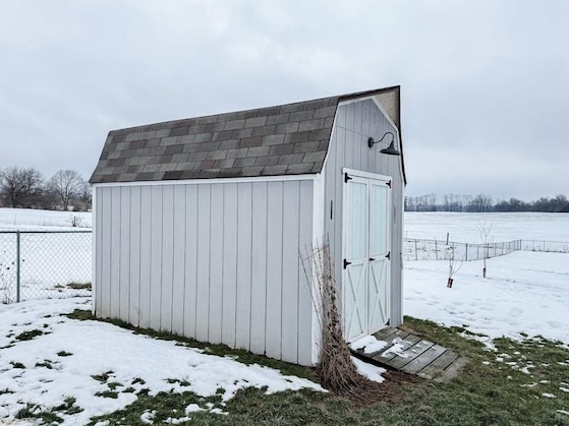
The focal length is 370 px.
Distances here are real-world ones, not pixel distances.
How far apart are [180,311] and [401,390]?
9.03 feet

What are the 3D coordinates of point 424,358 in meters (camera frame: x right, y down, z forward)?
(1.62, 1.68, 4.30)

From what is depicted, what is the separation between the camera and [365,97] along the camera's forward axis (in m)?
4.54

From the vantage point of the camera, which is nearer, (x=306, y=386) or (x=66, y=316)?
(x=306, y=386)

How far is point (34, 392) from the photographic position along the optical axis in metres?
2.93

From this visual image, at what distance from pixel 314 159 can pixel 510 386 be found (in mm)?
2949

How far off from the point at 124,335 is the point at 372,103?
4.30 meters

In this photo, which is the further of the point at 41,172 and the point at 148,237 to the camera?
the point at 41,172

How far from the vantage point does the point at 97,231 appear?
5.61 metres

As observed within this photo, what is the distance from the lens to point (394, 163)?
5.53m

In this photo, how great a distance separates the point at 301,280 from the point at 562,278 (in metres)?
12.3

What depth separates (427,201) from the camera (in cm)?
5006

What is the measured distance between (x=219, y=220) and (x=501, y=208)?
177 feet

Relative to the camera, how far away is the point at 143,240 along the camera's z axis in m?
5.11

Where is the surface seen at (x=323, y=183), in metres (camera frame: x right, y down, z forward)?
(0.40, -0.31, 3.88)

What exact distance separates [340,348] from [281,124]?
247 cm

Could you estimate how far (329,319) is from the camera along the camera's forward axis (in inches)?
147

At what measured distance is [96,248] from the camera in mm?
5626

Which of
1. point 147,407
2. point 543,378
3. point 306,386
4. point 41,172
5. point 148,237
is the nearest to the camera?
point 147,407

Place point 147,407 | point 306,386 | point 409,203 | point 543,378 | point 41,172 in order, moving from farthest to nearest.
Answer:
1. point 409,203
2. point 41,172
3. point 543,378
4. point 306,386
5. point 147,407

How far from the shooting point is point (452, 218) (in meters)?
49.6

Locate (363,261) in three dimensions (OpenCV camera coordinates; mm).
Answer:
(1002, 615, 4721)
